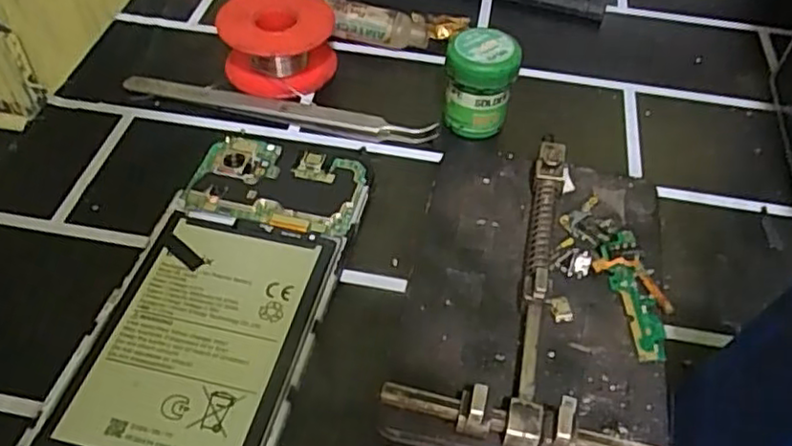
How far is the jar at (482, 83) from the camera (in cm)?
28.7
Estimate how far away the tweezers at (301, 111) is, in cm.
29.8
